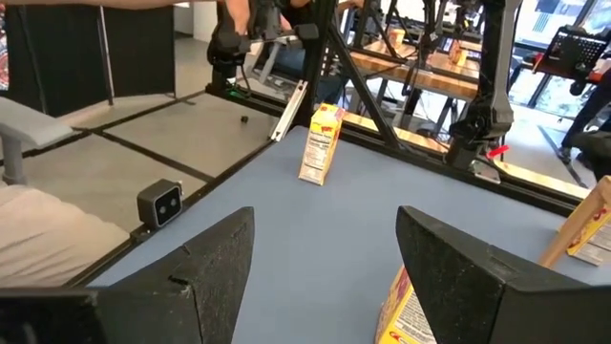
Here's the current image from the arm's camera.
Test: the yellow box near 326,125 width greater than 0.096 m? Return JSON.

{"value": false}

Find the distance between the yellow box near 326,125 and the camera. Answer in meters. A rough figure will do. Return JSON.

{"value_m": 0.49}

